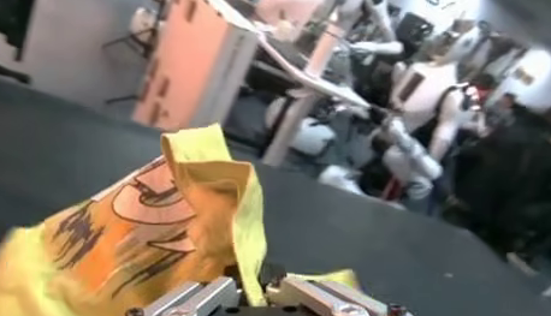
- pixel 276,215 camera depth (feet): 1.7
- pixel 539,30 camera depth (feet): 20.4
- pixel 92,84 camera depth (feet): 7.8
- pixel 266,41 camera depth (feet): 5.7
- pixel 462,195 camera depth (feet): 10.0
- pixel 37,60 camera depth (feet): 7.5
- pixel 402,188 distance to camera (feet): 7.3
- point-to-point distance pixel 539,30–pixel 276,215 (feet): 23.3
